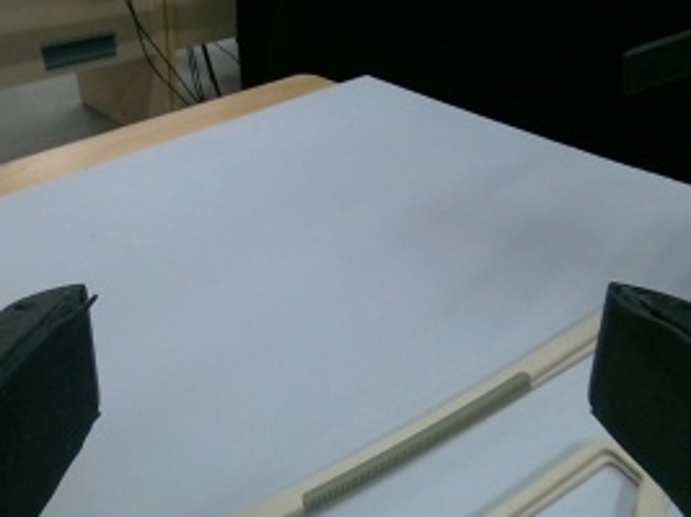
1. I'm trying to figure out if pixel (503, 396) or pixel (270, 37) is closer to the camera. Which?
Closer: pixel (503, 396)
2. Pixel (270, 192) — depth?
Around 18.6 inches.
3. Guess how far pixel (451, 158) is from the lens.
The camera is 21.9 inches from pixel (451, 158).
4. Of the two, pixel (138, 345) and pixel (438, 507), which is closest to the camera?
Pixel (438, 507) is nearer.
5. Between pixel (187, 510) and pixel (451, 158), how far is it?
Around 16.3 inches.
